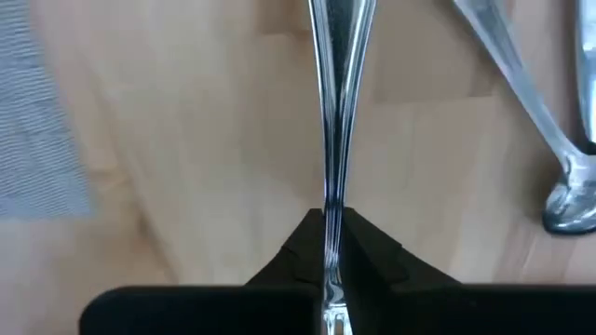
How far is the slim shiny metal utensil handle seen at 337,111 away from point 242,198?
Answer: 5.1 cm
What's the camera's distance to point 565,69?
Answer: 10.3 cm
How far into the scene is point 288,33, counting from the camera?
Answer: 9.2 cm
Depth of the slim shiny metal utensil handle seen at 337,111 from the viewer?
Answer: 9.4 cm
Pick the farther one: point 242,198 or point 100,60.
Answer: Point 242,198
Depth to point 297,19, please.
Answer: 9.0 cm
21 cm — is point 389,62 closer than that to the camera? Return a boolean.
Answer: True
Along the viewing direction, how far away is point 13,194?
Answer: 10.8 cm
